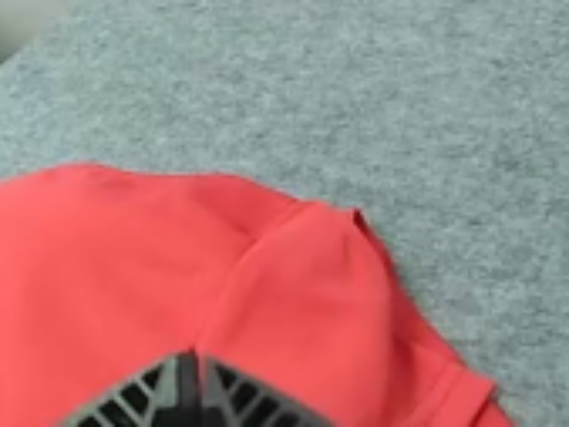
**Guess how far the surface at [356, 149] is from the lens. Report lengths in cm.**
39.5

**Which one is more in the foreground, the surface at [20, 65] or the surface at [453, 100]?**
surface at [453, 100]

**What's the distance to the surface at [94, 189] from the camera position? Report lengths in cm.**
31.9

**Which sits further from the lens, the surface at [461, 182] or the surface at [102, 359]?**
surface at [461, 182]

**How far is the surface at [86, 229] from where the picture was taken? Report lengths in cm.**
30.0

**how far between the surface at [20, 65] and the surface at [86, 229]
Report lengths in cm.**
24.8

